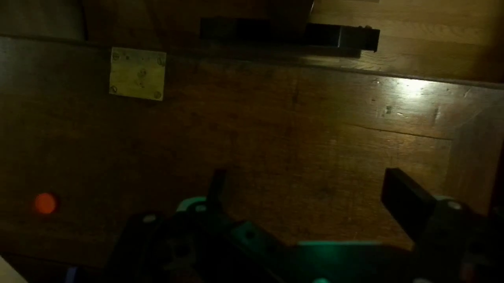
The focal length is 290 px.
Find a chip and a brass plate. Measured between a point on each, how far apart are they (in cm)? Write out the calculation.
Chip: at (46, 203), depth ≈ 43.6 cm
Brass plate: at (138, 73), depth ≈ 40.4 cm
Offset in the image plane ≈ 24.2 cm
Depth offset = 43.6 - 40.4 = 3.2 cm
Total distance = sqrt(offset in the image plane^2 + depth offset^2) = sqrt(24.2^2 + 3.2^2) = 24.4 cm
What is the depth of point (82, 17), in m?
0.755
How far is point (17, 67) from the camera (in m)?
0.420
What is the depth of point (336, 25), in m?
1.016
